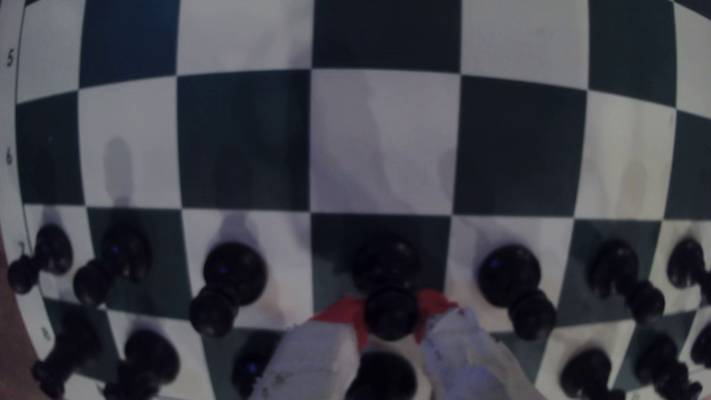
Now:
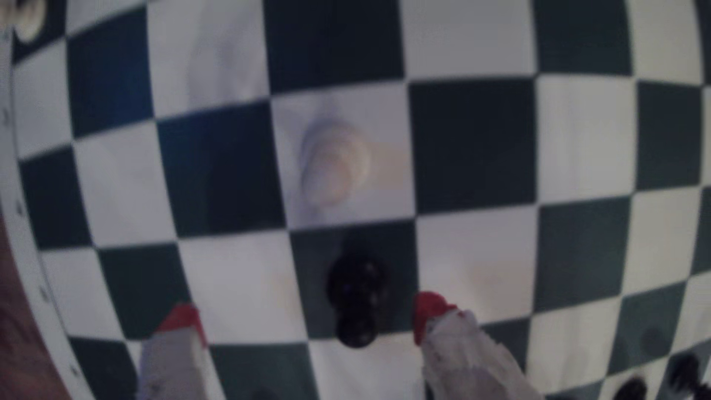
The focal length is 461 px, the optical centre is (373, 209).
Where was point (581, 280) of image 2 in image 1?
[633, 68]
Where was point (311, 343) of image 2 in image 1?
[314, 78]
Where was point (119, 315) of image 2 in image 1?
[85, 59]
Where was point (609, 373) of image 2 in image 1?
[664, 219]
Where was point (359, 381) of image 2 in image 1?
[368, 146]
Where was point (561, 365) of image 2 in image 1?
[616, 182]
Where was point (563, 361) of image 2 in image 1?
[618, 176]
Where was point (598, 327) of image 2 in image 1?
[654, 141]
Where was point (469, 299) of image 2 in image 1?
[516, 47]
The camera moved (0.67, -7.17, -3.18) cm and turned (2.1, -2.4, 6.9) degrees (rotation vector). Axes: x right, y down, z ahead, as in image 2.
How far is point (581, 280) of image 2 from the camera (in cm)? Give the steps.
In image 1: (633, 68)
Lens distortion: too large to triangulate
Depth ≈ 13.9 cm
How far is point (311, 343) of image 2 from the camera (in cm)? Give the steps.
In image 1: (314, 78)
Lens distortion: too large to triangulate
Depth ≈ 14.4 cm
